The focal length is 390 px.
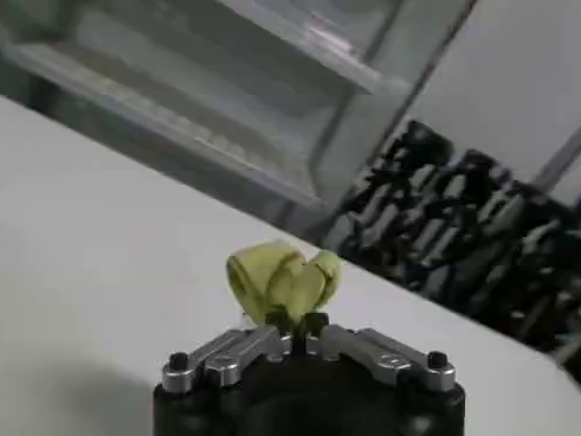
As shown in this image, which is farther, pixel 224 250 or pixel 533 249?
pixel 533 249

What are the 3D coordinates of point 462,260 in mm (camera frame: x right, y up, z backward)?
(694, -171, -1611)

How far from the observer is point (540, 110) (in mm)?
1732

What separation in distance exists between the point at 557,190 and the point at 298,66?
1.416 m

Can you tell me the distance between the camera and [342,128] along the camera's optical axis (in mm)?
1267

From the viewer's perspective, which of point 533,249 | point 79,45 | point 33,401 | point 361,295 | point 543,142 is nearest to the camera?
point 33,401

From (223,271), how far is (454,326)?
1.555 feet

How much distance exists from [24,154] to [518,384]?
815mm

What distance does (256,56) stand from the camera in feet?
4.350

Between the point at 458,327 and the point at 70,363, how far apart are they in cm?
66.0

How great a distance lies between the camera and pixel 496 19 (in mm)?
1543

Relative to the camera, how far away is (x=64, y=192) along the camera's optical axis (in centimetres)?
44.0

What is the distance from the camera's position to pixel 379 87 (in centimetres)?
105.8

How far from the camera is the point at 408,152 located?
4.265ft

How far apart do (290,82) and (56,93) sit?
31.14 inches

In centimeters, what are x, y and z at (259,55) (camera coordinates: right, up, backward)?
(-10.6, 55.1, -132.5)

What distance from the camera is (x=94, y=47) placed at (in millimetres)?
1251

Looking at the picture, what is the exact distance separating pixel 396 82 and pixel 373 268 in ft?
2.104

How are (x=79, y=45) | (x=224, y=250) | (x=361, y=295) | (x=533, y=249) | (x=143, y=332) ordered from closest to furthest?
(x=143, y=332) → (x=224, y=250) → (x=361, y=295) → (x=79, y=45) → (x=533, y=249)

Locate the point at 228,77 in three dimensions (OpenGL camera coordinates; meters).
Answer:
(-0.214, 0.484, -1.345)

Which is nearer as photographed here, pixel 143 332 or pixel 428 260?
pixel 143 332

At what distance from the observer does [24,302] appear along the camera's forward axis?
29.6 cm

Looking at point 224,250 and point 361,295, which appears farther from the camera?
point 361,295
